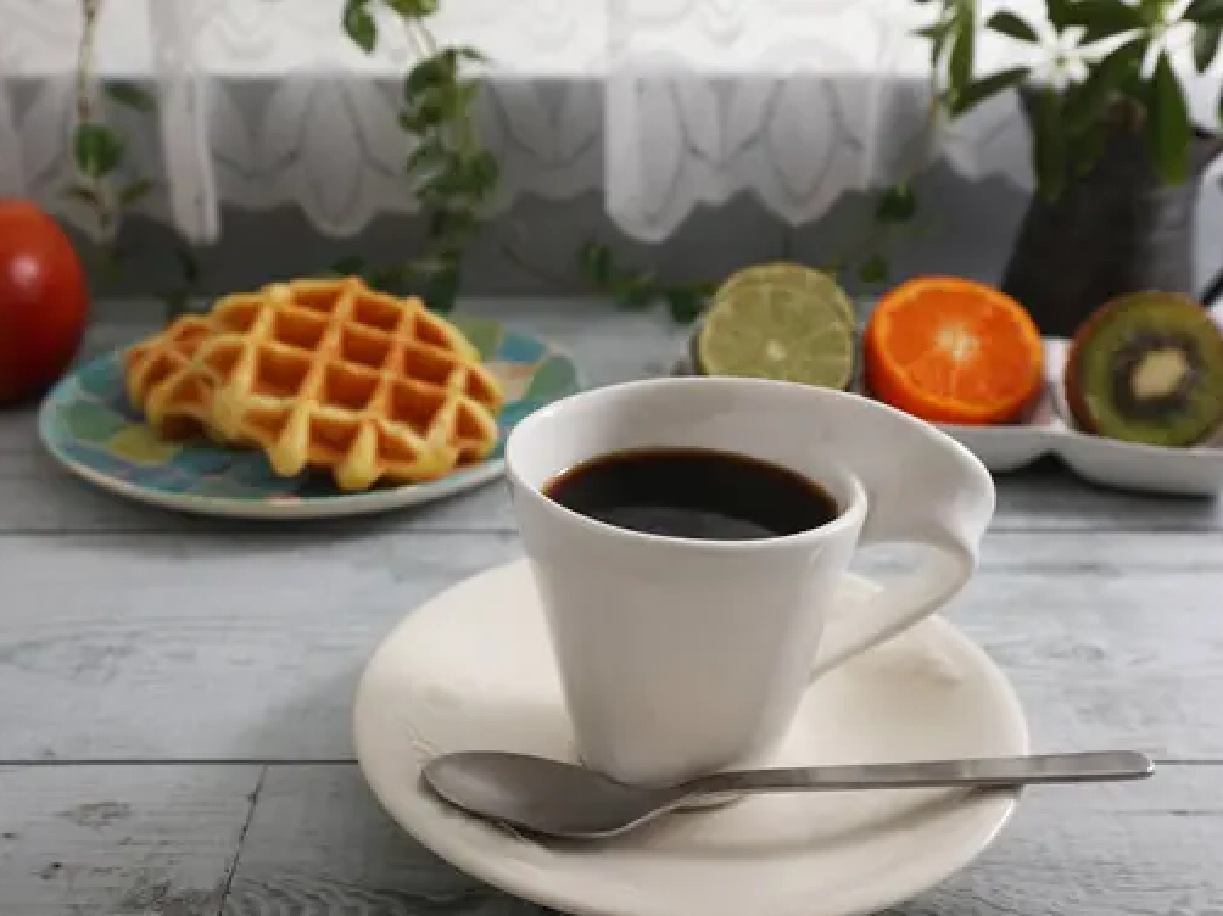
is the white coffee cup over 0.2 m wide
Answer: no
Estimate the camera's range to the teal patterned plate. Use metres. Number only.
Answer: 0.628
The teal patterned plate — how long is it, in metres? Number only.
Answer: 0.158
